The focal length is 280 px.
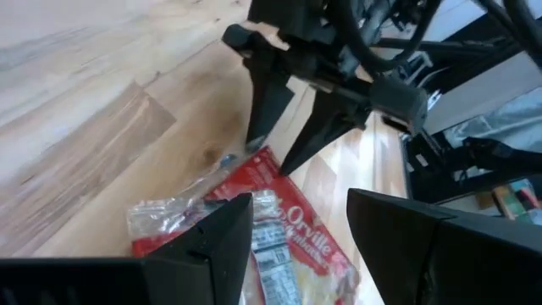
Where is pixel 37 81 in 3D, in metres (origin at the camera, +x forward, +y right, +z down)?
(0.147, -0.127, -0.040)

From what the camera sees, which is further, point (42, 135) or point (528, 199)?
point (528, 199)

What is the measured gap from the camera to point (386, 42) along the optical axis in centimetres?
63.1

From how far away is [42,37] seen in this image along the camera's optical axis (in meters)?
0.159

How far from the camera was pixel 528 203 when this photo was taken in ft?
7.935

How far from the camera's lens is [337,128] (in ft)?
0.710

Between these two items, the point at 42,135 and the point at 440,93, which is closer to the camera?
the point at 42,135

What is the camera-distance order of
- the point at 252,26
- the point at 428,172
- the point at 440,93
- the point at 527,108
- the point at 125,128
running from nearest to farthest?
the point at 125,128, the point at 252,26, the point at 440,93, the point at 428,172, the point at 527,108

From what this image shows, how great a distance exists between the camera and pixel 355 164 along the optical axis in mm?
393

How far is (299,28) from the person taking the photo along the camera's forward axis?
16.8 cm

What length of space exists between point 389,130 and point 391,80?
45.6 cm

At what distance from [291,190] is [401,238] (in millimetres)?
185

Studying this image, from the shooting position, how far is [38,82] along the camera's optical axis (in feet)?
0.483

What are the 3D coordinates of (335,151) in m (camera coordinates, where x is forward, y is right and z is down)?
(0.369, 0.085, -0.005)

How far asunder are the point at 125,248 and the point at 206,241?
0.327 feet

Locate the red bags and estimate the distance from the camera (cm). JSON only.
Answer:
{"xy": [279, 234], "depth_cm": 21.5}

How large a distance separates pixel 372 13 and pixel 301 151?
4.29 inches

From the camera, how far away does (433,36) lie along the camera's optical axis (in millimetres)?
3067
